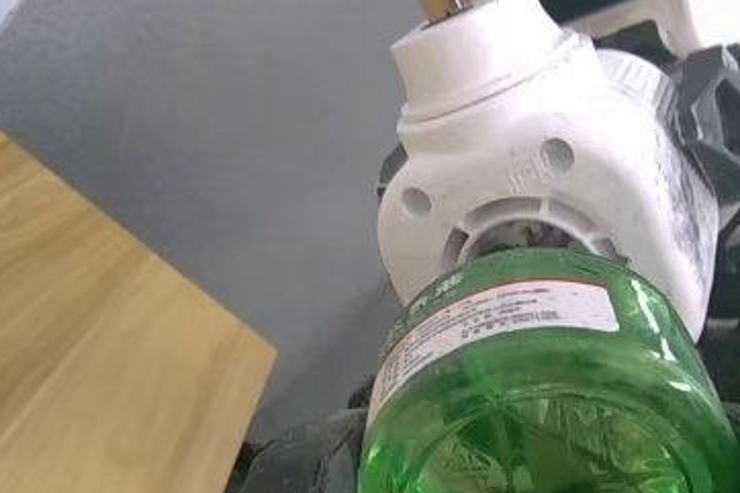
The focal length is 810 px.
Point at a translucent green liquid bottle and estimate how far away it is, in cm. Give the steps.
Position in the image: (550, 477)
Edges: (370, 421), (738, 477)
Apparent size = sqrt((738 - 370)^2 + (477 - 421)^2) = 372 px
Actual size ≈ 4.1 cm
Distance = focal length * actual size / apparent size = 810 * 4.1 / 372 = 8.9 cm
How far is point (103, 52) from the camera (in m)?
0.72
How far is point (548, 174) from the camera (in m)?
0.12
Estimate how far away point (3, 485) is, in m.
0.33
